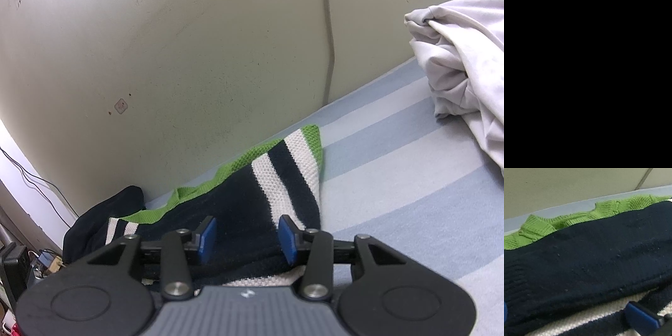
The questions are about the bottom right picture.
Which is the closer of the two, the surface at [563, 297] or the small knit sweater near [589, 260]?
The surface at [563, 297], it seems.
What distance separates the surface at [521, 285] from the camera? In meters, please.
That's 0.143 m.
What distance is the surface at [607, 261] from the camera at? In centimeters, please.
16.6 cm.
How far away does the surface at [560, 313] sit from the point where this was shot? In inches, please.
I'd estimate 5.1 in.
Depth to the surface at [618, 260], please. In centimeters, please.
About 16.8 cm.
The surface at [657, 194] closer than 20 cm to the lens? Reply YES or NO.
NO
